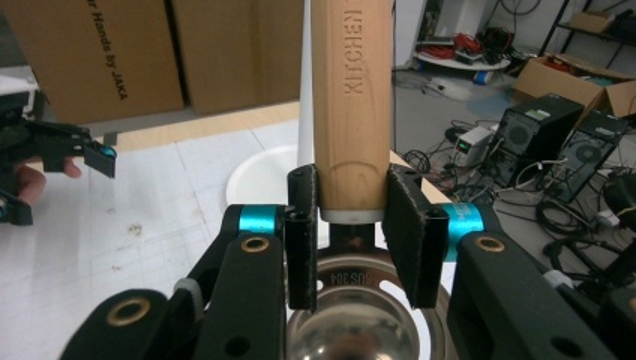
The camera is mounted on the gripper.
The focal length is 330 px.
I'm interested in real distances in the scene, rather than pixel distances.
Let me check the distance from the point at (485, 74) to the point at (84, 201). 286 centimeters.
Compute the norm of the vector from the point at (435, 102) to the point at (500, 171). 89 centimeters.
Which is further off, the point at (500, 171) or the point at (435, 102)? The point at (435, 102).
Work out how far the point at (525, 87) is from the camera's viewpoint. 227 centimeters.
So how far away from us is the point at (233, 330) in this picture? 4 centimeters.
